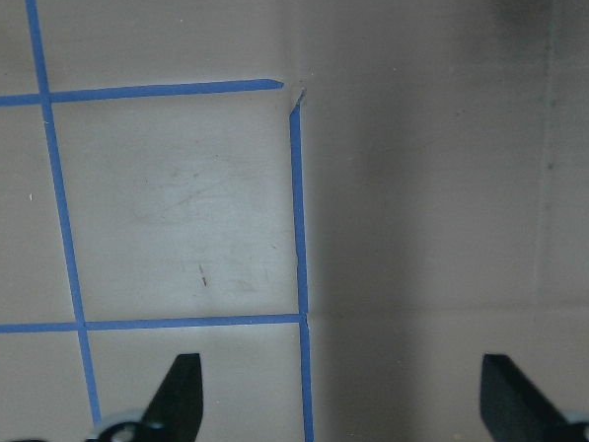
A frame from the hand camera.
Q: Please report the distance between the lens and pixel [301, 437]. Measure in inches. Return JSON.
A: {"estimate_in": 20.5}
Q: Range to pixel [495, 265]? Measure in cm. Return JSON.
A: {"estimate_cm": 46.7}
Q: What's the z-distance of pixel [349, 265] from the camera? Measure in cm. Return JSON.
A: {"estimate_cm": 47.1}
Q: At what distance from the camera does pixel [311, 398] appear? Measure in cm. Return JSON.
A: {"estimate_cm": 50.9}
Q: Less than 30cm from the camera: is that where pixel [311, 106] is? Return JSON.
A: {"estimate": false}
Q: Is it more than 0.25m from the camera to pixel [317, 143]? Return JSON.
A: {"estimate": true}
